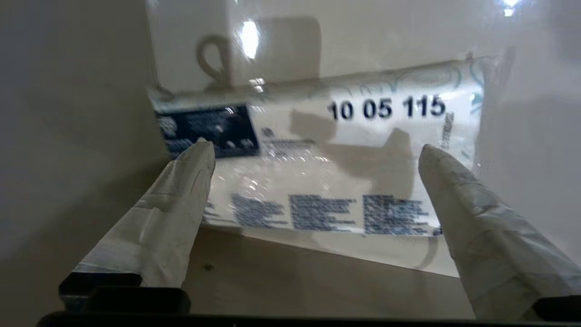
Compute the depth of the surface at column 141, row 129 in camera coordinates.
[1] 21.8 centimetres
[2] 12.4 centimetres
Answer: 1
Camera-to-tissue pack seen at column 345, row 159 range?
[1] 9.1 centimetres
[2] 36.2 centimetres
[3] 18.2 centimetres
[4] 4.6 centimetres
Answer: 3
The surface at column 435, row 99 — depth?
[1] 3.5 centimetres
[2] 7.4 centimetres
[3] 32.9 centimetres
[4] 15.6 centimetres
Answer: 4
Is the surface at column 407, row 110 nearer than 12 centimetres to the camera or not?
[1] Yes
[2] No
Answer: 2
